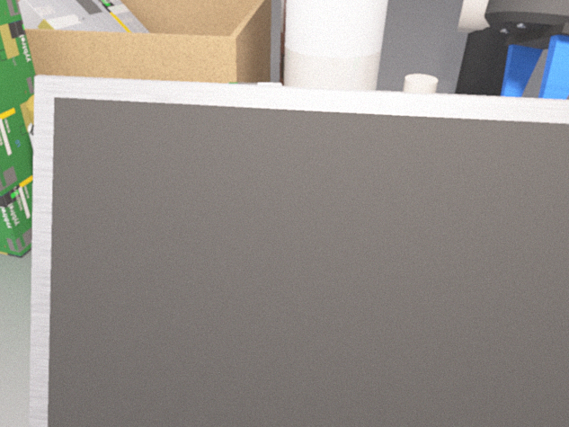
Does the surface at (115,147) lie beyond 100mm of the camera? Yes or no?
Yes
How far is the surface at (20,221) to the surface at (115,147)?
267mm
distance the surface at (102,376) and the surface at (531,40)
310mm
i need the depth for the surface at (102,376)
214mm
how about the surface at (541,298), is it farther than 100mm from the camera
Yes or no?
Yes
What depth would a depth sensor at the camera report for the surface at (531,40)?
317mm
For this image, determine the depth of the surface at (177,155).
205mm
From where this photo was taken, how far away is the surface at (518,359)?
202mm
